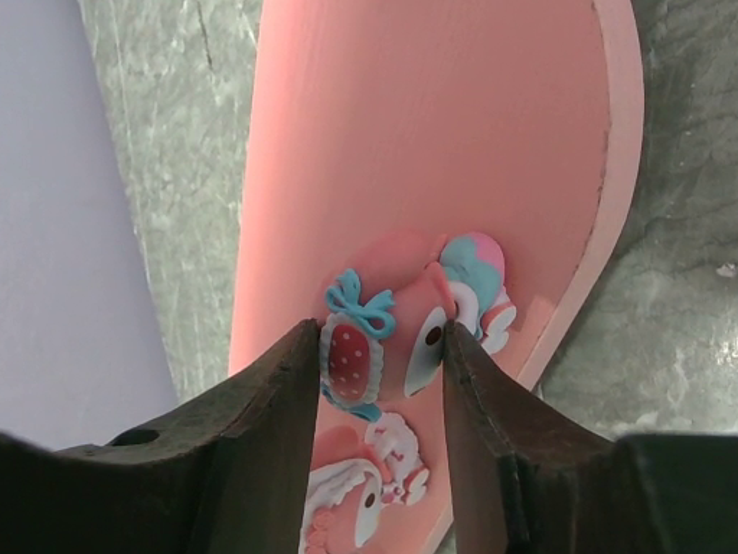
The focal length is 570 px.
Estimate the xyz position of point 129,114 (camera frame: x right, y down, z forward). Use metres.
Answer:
(-0.217, -0.147, 0.521)

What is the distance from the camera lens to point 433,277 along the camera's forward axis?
0.481ft

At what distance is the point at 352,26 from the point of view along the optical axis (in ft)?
0.65

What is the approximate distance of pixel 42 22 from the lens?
584mm

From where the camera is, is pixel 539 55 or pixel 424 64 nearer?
pixel 539 55

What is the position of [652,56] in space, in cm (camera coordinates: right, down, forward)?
(7.6, -5.9, 14.6)

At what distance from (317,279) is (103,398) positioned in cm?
46.0

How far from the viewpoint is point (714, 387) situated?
155 millimetres

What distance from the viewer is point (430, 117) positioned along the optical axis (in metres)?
0.18

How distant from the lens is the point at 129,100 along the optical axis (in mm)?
510

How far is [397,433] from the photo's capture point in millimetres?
224

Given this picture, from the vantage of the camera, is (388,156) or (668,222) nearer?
(668,222)

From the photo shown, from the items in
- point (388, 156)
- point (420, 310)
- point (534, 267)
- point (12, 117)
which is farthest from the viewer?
point (12, 117)

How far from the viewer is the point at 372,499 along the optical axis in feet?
0.67

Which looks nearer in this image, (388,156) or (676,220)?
(676,220)

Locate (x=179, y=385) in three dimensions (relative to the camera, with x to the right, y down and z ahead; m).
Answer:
(-0.201, 0.115, 0.615)

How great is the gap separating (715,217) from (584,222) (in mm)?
35

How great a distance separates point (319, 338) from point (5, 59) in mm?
593

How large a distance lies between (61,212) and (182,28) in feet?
0.99

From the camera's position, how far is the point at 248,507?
8.0cm

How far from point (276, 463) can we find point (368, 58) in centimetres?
14.6

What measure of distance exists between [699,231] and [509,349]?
0.210ft

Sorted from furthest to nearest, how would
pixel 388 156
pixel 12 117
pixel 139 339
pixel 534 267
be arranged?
pixel 139 339
pixel 12 117
pixel 388 156
pixel 534 267
